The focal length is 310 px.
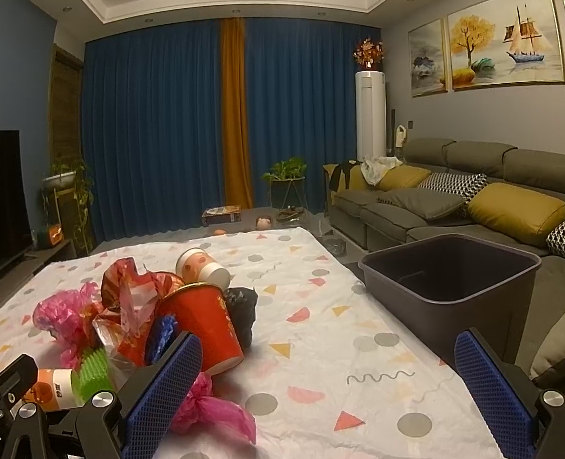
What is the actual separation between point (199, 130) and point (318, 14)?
1911mm

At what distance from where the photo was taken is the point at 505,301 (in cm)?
31.5

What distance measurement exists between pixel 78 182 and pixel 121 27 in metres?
1.939

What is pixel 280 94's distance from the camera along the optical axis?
130.17 inches

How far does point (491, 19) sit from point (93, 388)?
2918 millimetres

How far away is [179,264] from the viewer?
508 mm

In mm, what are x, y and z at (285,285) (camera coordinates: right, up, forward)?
(4, -95, 525)

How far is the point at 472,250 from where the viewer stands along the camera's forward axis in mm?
486

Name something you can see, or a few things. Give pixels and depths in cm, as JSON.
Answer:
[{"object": "sofa", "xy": [544, 169], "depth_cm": 134.4}]

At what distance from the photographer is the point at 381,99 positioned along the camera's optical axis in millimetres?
3194

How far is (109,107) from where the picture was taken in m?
2.938

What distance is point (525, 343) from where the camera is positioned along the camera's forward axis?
0.566 meters

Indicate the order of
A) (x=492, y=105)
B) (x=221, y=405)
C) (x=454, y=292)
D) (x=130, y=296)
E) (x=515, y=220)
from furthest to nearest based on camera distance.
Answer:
1. (x=492, y=105)
2. (x=515, y=220)
3. (x=454, y=292)
4. (x=130, y=296)
5. (x=221, y=405)

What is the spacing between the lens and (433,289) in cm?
53.7

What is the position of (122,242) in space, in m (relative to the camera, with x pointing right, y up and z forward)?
(-1.804, -0.117, 3.157)

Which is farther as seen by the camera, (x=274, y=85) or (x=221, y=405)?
(x=274, y=85)

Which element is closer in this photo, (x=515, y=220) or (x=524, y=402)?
(x=524, y=402)

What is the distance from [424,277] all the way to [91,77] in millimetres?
3884
